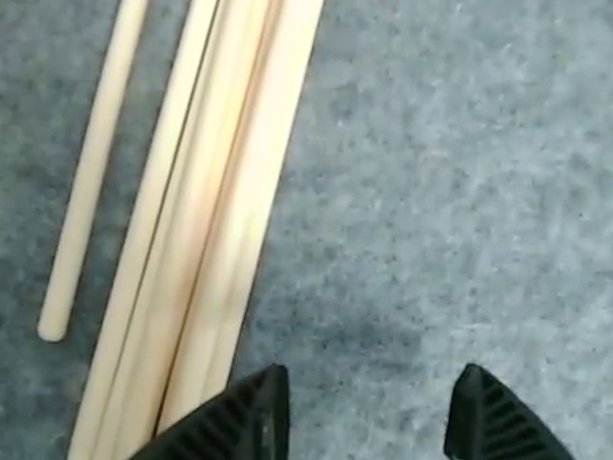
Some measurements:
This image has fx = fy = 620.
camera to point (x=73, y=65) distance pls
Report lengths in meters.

Maybe 0.152 m.

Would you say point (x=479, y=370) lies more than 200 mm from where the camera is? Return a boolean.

false

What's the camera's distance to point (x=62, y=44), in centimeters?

Estimated at 15.2 cm.

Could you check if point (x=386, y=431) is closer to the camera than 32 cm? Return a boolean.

true

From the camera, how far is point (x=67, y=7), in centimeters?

I'd say 15.4 cm.

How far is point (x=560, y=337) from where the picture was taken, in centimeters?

That's 13.7 cm.

